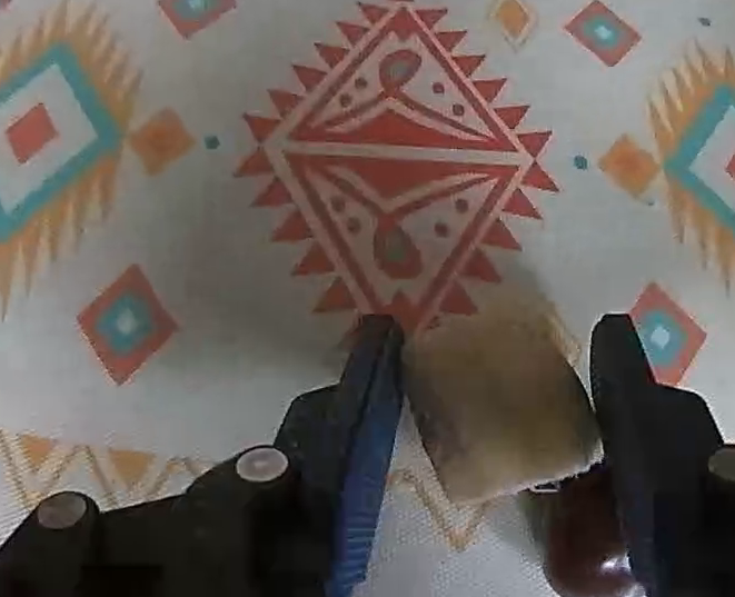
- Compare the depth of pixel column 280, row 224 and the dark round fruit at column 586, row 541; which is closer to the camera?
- The dark round fruit at column 586, row 541
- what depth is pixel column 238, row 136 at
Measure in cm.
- ~15.3 centimetres
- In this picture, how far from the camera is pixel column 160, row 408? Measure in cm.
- ~13.1 centimetres
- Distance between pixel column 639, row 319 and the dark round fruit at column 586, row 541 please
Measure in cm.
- ~5.6 centimetres
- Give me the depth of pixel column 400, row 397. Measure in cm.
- ~12.4 centimetres
